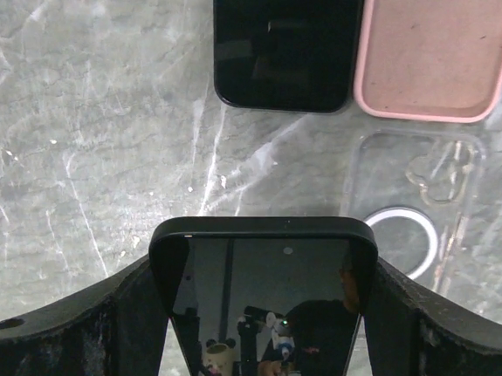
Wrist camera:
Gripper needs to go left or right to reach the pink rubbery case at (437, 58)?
right
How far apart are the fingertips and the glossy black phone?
0.029 meters
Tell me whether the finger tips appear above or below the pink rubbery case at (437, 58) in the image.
below
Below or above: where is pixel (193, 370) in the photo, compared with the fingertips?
below
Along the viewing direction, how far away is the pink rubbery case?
0.194 meters
